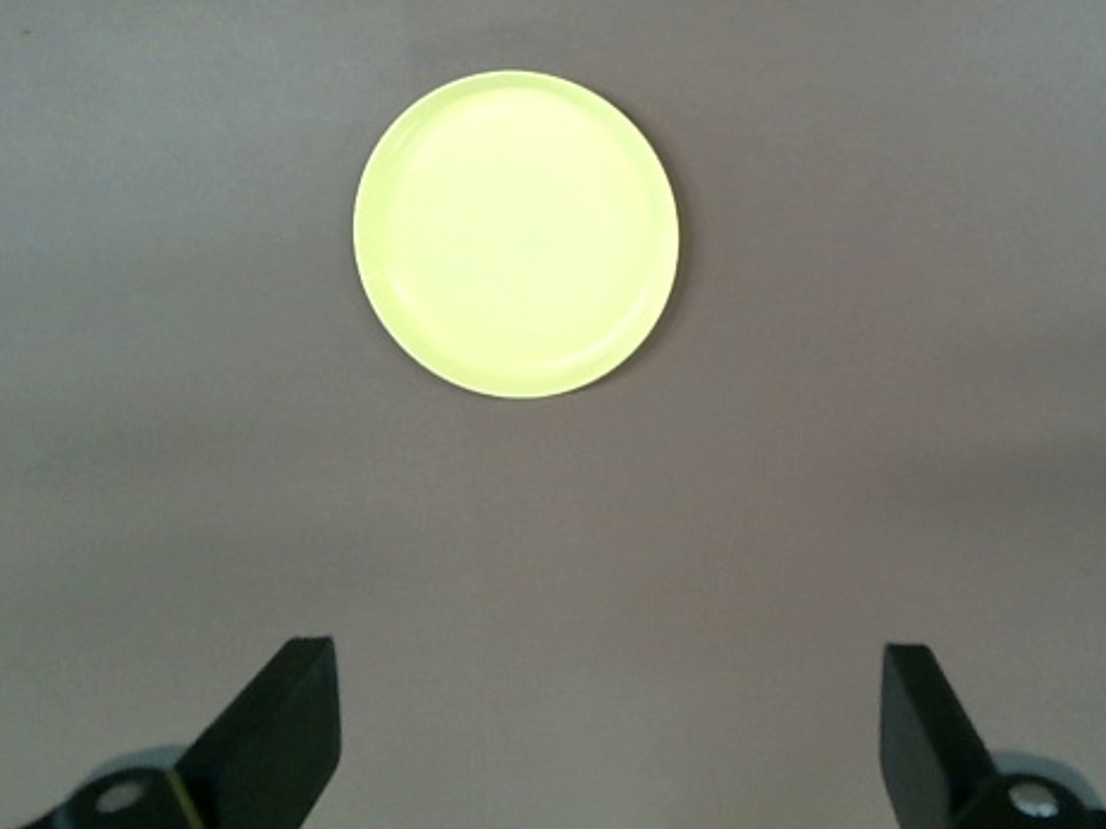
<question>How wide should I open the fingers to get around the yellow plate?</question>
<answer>7.2 inches</answer>
